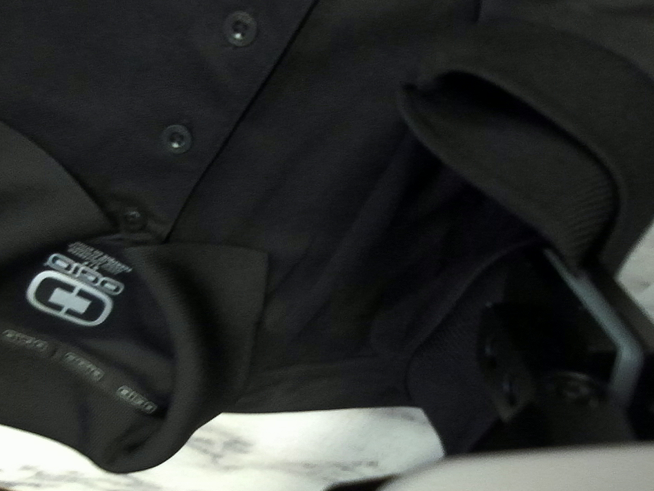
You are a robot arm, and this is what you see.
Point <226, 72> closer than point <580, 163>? no
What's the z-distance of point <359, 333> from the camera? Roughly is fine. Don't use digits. thirty-six centimetres
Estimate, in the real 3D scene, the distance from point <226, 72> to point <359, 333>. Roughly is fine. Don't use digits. fifteen centimetres
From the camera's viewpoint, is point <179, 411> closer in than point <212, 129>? no
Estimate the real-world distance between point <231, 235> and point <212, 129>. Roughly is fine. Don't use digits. five centimetres
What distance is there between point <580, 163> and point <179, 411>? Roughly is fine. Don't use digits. twenty-four centimetres
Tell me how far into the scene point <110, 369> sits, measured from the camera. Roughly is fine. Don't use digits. thirty-four centimetres
